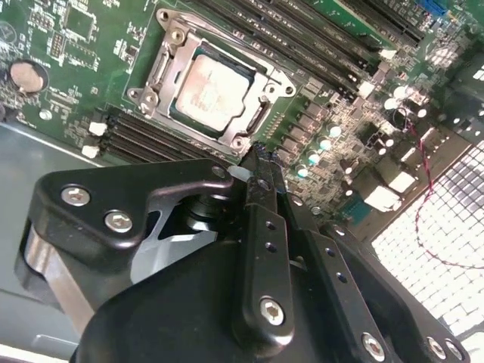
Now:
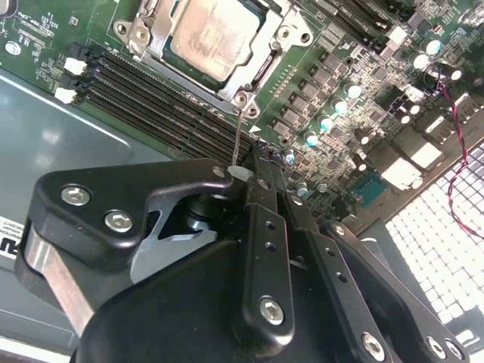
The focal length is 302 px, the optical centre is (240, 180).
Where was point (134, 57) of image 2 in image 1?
[146, 115]
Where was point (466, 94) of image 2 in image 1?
[432, 129]
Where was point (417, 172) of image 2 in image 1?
[396, 197]
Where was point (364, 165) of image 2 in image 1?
[350, 191]
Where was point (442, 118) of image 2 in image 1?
[414, 149]
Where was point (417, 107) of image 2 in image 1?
[391, 141]
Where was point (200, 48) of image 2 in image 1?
[200, 105]
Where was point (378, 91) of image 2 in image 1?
[357, 128]
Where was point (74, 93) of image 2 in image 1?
[98, 149]
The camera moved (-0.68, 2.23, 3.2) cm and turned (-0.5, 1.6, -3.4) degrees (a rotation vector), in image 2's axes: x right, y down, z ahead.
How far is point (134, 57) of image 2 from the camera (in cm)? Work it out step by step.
Same point in image 1: (146, 115)
Lens distortion: small
Corrected for the turn = (146, 115) rotated by (0.5, -1.6, 3.4) degrees = (141, 106)
Shift in y = 106 - 57 = 49 px
Pixels from centre = 106 - 180 = -74 px
Depth = (focal length * move down - pixels from centre * move ahead) / shift = (302 * 2.23 - (-74) * 3.2) / 49 = (673.46 - (-236.8)) / 49 = 910.26 / 49 = 18.6 cm
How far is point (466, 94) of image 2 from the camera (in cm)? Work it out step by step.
Same point in image 1: (432, 129)
Lens distortion: small
Corrected for the turn = (432, 129) rotated by (0.5, -1.6, 3.4) degrees = (423, 138)
Shift in y = 138 - 94 = 44 px
Pixels from centre = 138 - 180 = -42 px
Depth = (focal length * move down - pixels from centre * move ahead) / shift = (302 * 2.23 - (-42) * 3.2) / 44 = (673.46 - (-134.4)) / 44 = 807.86 / 44 = 18.4 cm
